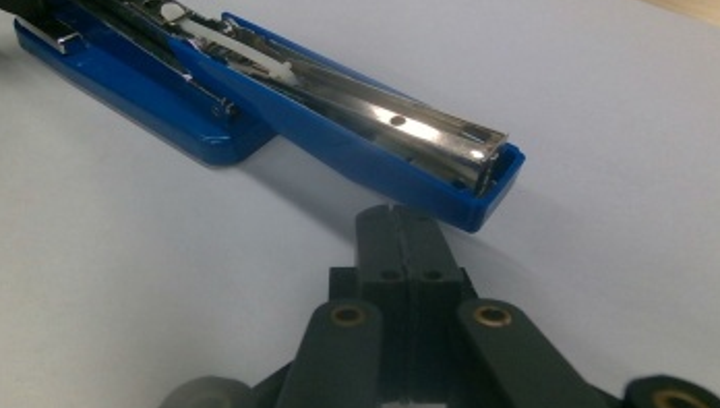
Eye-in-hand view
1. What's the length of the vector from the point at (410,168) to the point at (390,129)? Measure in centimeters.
Around 1.2 cm.
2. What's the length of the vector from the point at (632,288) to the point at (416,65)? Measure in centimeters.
Around 12.0 cm.
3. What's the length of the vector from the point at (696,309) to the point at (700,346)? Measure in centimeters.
Around 1.2 cm.
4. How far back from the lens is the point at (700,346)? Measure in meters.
Estimated at 0.120 m.
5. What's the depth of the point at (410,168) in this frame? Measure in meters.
About 0.112 m from the camera.
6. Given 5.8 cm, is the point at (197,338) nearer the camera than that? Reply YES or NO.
NO
